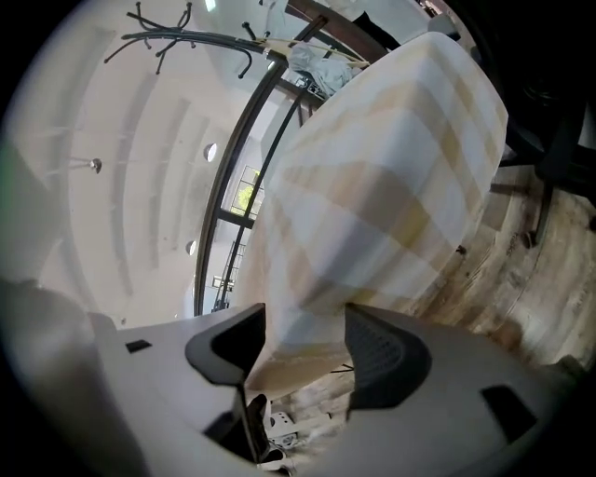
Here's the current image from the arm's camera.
What depth does the camera see the surface at (245, 129) at? In cm, please. -> 58.1 centimetres.
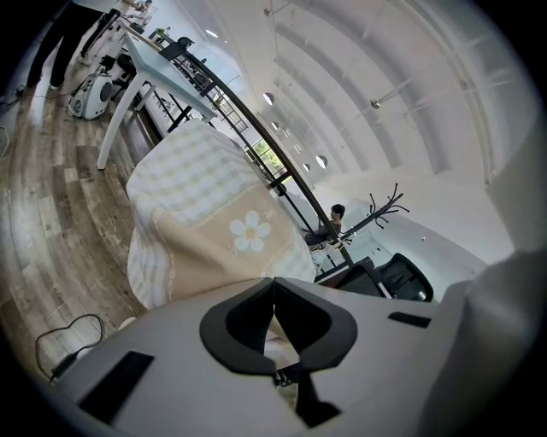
What depth does the camera see the surface at (335, 322) at? In cm, please. -> 4.8 centimetres.
